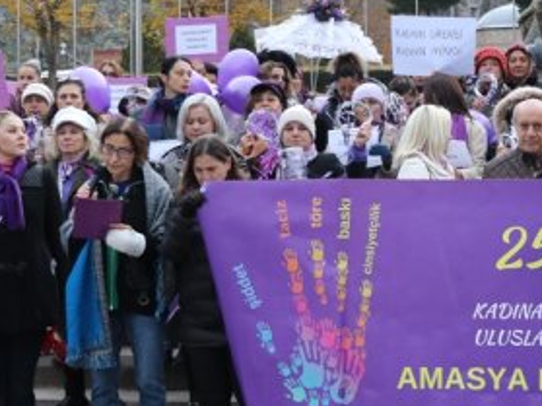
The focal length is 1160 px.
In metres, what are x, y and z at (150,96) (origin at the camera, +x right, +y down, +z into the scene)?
(-0.92, -0.83, 9.15)

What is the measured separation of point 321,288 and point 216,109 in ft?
4.33

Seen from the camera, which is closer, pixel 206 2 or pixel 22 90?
pixel 22 90

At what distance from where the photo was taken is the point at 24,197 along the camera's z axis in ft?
20.7

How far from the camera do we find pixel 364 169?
674cm

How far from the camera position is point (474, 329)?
5.63 metres

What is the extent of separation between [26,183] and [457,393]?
251 centimetres

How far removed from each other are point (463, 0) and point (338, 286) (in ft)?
224

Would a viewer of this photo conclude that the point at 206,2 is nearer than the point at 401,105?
No

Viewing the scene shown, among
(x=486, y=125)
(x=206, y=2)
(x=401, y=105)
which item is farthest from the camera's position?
(x=206, y=2)

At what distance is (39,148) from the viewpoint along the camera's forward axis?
7.42 metres

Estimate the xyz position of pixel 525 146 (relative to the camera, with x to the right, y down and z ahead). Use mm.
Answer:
(1270, -282, 5692)

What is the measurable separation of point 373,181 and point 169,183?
4.98ft

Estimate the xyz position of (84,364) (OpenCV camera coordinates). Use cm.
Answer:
(-95, 83, 621)

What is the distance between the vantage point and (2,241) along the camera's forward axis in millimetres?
6286

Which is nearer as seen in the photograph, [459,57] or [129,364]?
[129,364]

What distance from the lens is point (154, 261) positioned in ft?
19.9

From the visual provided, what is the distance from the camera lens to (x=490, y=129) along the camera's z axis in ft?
24.8

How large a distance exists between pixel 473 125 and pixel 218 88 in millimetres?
3220

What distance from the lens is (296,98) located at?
9.07 metres

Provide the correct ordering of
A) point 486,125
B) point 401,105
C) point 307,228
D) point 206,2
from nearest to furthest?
point 307,228, point 486,125, point 401,105, point 206,2

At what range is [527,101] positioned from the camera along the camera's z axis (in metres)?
5.69

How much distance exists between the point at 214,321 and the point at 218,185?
2.23 ft
